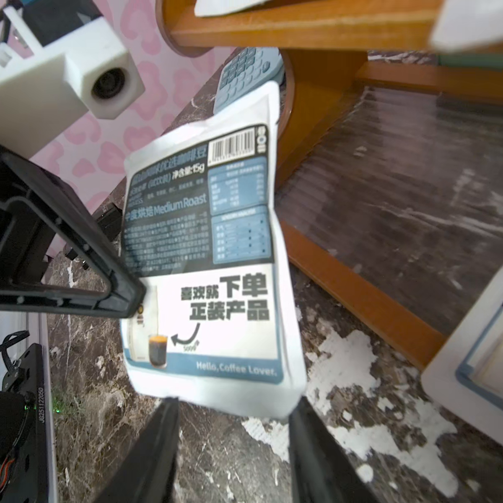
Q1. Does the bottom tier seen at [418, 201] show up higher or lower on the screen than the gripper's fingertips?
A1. The bottom tier seen at [418, 201] is higher in the shot.

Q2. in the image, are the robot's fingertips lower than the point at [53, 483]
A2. No.

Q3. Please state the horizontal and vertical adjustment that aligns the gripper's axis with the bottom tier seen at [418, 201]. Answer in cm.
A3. It's 13.7 cm to the right and 2.6 cm up in the gripper's frame.

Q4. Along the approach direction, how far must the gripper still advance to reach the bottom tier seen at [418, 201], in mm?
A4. 140 mm forward.

